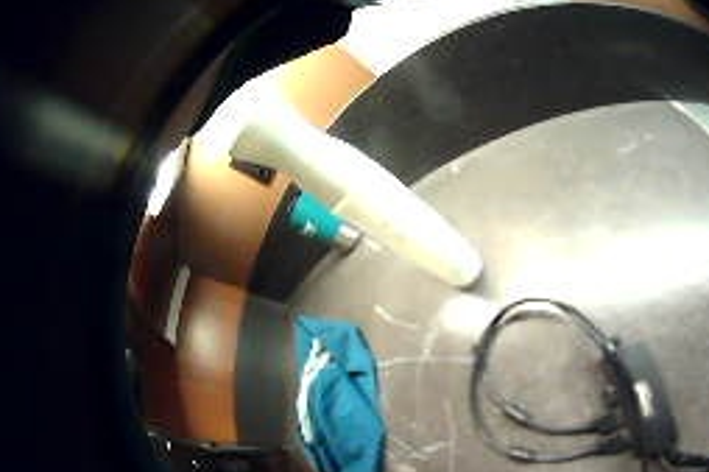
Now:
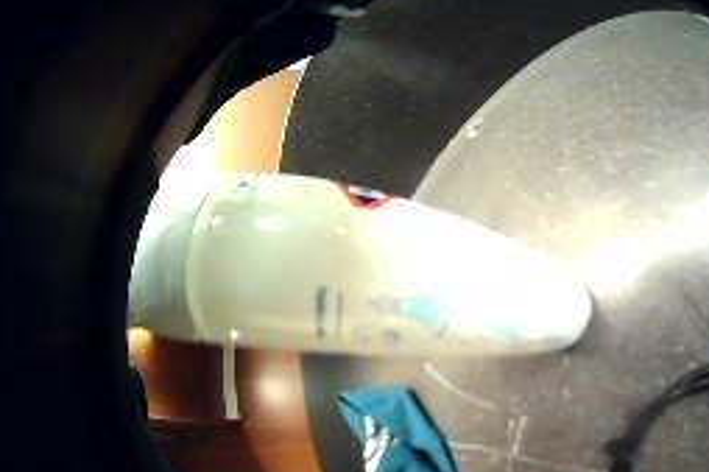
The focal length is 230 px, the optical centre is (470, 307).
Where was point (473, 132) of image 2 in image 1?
[455, 168]
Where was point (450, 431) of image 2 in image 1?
[381, 354]
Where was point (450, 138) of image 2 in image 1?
[442, 164]
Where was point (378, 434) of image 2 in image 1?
[321, 354]
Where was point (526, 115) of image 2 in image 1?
[489, 167]
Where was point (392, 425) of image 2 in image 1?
[334, 352]
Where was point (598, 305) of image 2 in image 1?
[486, 267]
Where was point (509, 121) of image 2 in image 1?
[479, 167]
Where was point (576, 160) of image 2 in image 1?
[501, 199]
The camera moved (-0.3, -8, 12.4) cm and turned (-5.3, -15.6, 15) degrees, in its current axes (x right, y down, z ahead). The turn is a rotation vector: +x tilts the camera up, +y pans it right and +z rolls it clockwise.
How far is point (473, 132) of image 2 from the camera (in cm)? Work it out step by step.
Match in image 1: (455, 168)
Lens distortion: too large to triangulate
Depth by eye: about 21.6 cm
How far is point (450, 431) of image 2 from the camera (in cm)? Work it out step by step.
Match in image 1: (381, 354)
Lens distortion: too large to triangulate
Depth by eye: about 23.3 cm
